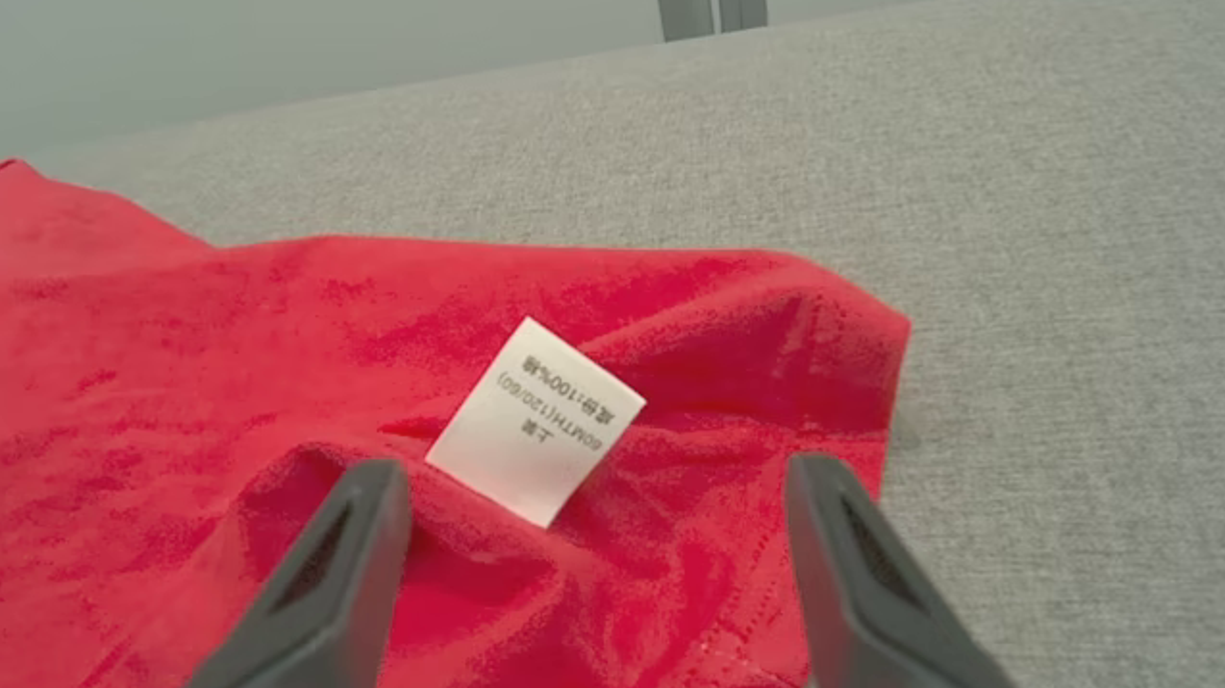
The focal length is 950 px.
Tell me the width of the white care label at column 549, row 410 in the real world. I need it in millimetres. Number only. 25
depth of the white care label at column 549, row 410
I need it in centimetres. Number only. 16.5
